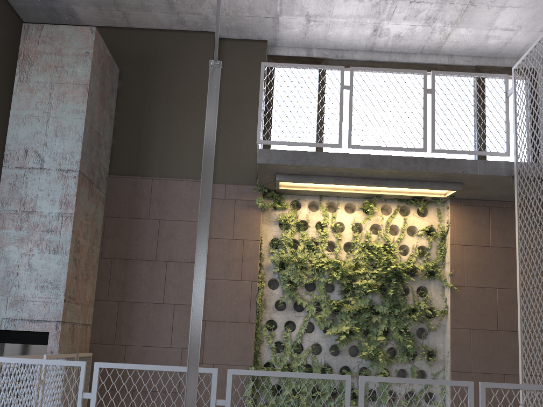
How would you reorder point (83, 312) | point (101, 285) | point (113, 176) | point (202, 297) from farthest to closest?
point (113, 176) > point (101, 285) > point (83, 312) > point (202, 297)

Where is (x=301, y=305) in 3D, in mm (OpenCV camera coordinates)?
(380, 1280, 5826)

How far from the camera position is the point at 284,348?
215 inches

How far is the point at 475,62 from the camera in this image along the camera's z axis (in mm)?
6601

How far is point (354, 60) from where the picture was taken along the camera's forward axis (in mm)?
6632

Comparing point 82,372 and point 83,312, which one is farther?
point 83,312

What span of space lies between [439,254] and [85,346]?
4.33m

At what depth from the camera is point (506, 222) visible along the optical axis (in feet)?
18.9

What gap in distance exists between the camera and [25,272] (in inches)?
185

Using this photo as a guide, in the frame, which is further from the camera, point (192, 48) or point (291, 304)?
point (192, 48)

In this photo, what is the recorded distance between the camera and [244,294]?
554 centimetres

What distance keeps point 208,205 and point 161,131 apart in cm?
376

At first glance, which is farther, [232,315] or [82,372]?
[232,315]

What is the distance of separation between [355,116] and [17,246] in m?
4.30

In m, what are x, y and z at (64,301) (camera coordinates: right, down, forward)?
(-2.07, 0.97, 4.61)

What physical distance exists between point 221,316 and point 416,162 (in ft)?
9.13

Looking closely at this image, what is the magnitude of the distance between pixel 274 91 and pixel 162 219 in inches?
89.6

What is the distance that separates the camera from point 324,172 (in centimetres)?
525

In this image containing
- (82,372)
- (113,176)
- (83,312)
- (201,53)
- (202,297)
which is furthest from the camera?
(201,53)

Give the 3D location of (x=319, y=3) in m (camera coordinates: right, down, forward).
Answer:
(0.55, -2.28, 5.86)

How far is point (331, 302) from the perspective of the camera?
5.43 m

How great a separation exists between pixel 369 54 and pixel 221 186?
106 inches

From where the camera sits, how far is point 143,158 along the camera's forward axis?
5.93 m
